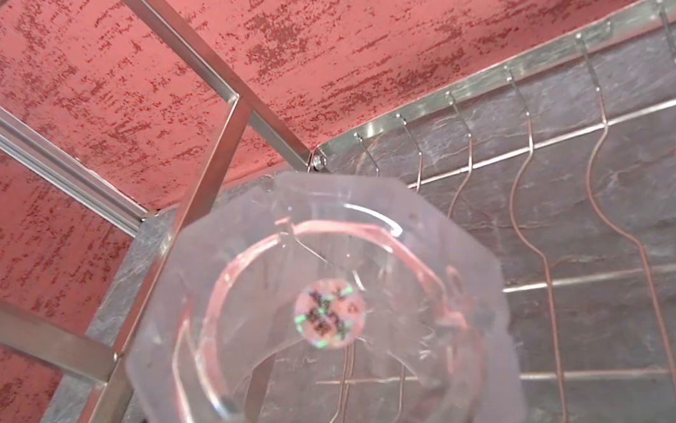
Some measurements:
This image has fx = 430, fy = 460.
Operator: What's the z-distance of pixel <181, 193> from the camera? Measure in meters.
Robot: The camera is 0.647 meters from pixel <181, 193>.
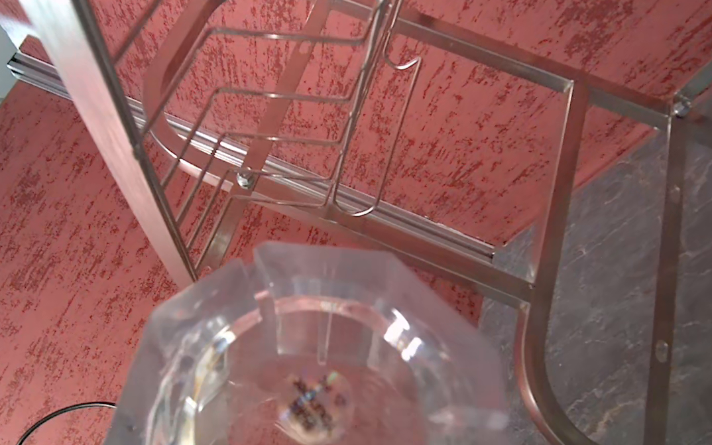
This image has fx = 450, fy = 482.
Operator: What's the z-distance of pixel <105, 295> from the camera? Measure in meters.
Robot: The camera is 0.693 meters from pixel <105, 295>.
